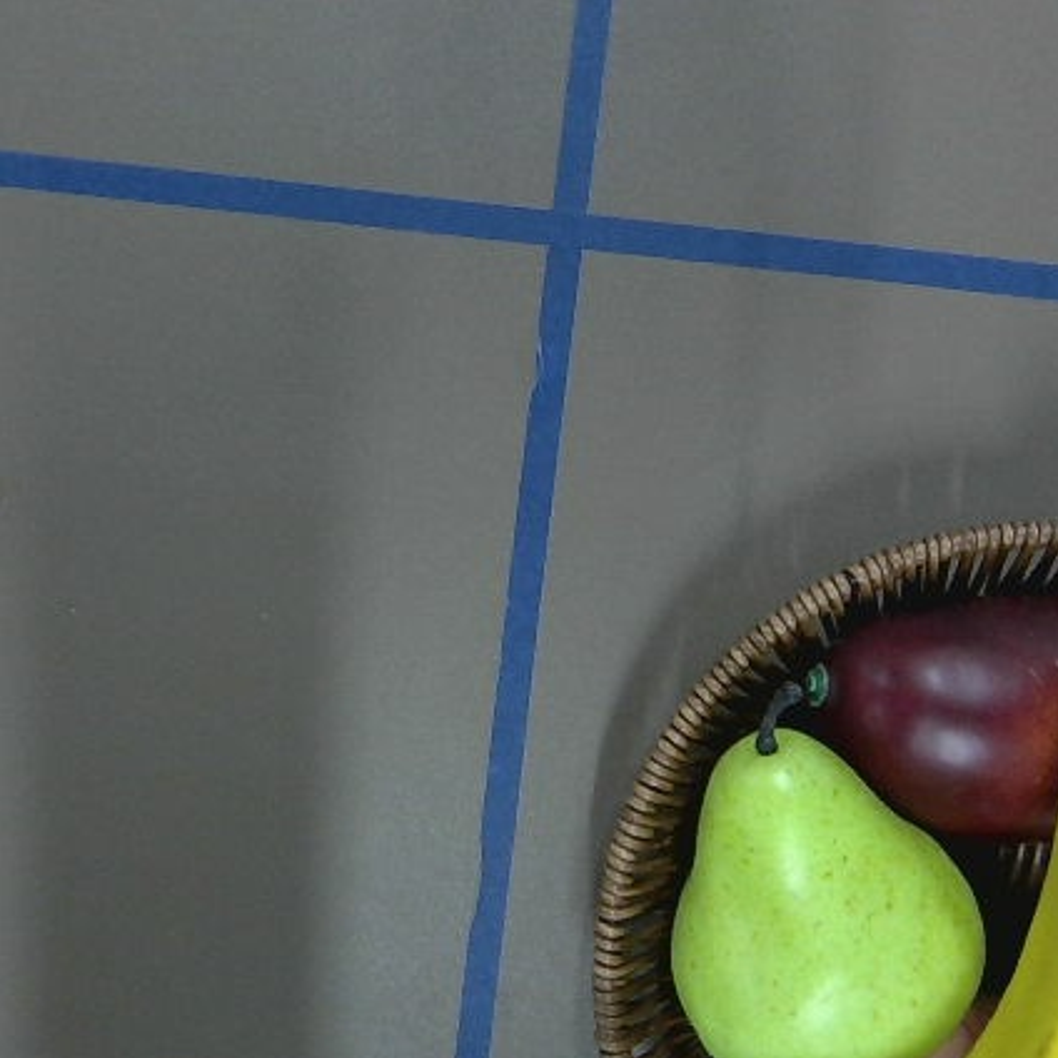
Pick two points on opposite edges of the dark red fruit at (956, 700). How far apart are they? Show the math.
True size ≈ 5.9 cm
Endpoints: (913, 816), (995, 599)
Apparent size = √((995 − 913)² + (816 − 599)²) = 232 px
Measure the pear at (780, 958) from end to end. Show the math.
True size ≈ 7.4 cm
Endpoints: (704, 1045), (903, 818)
Apparent size = √((903 − 704)² + (1045 − 818)²) = 302 px
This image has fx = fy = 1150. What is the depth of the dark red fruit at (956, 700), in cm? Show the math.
Depth = focal length × true size / apparent size = 1150 × 5.9 / 232 = 29.2 cm
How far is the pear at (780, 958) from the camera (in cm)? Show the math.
Depth = focal length × true size / apparent size = 1150 × 7.4 / 302 = 28.2 cm
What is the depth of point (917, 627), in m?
0.29
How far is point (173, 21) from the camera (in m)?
0.33
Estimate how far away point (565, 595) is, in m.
0.34
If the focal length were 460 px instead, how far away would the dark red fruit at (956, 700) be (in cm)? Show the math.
Depth = focal length × true size / apparent size = 460 × 5.9 / 232 = 11.7 cm
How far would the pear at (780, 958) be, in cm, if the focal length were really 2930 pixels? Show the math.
Depth = focal length × true size / apparent size = 2930 × 7.4 / 302 = 71.8 cm
